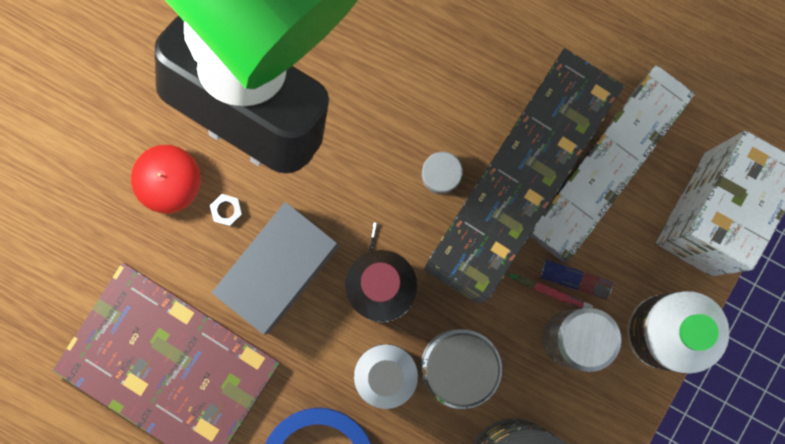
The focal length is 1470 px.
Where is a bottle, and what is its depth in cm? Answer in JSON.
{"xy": [386, 376], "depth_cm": 122.4}
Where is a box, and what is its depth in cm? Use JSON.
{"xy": [611, 163], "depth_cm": 133.5}
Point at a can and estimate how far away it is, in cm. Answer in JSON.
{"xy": [582, 339], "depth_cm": 122.7}
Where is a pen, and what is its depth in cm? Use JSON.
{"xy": [550, 291], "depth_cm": 135.7}
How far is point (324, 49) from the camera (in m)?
1.38
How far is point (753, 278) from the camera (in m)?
2.28
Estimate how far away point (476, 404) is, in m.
1.25
